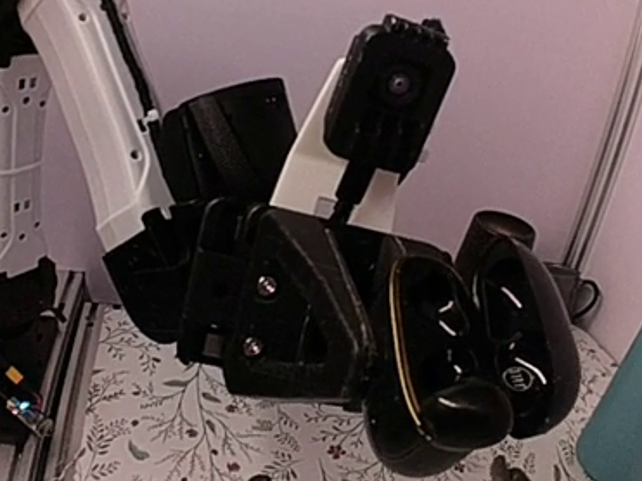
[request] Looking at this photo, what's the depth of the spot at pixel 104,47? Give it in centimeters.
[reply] Around 32.7 cm.
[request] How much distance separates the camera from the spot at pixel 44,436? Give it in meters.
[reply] Around 0.495 m.
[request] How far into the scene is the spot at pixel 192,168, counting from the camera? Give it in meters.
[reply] Around 0.292 m.
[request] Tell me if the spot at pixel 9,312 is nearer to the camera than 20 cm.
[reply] Nope.
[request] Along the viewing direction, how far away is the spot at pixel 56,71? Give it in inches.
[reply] Around 13.0 in.
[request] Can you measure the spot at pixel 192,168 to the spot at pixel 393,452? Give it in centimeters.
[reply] Around 20.3 cm.
